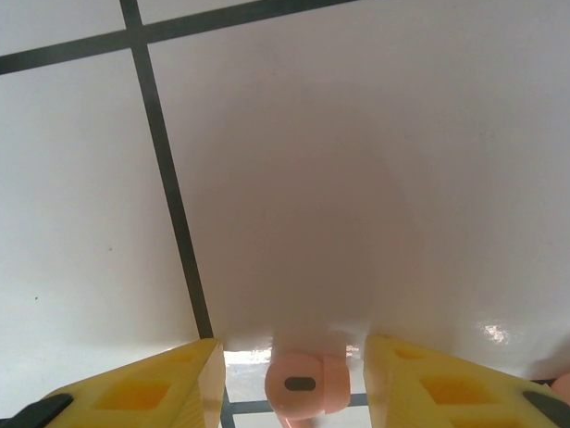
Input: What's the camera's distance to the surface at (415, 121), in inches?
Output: around 3.2 in
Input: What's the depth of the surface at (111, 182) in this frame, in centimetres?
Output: around 9.2 cm
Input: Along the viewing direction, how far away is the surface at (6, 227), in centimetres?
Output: around 9.8 cm
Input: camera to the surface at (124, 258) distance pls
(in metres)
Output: around 0.096 m
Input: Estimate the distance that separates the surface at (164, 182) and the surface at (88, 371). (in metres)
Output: around 0.063 m
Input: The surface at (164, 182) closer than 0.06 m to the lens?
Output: no
